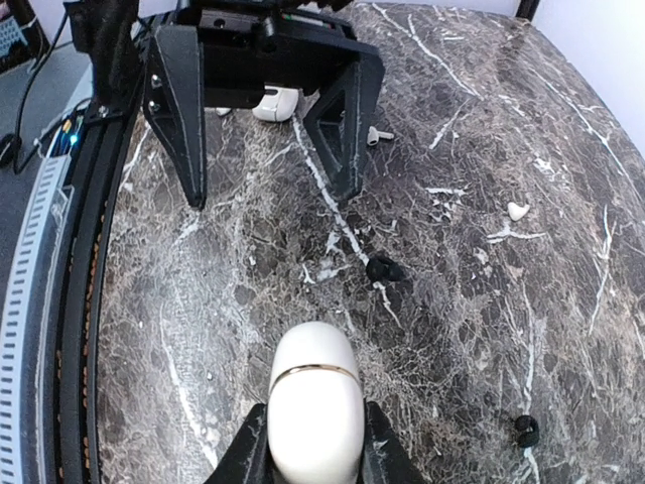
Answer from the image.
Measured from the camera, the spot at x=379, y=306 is 26 centimeters away.
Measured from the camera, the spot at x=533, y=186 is 31 centimeters away.
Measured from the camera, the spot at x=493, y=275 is 27 centimeters away.
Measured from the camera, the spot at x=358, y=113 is 17 centimeters away.
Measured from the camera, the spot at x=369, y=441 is 7 centimeters away.
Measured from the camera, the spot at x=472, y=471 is 19 centimeters away.
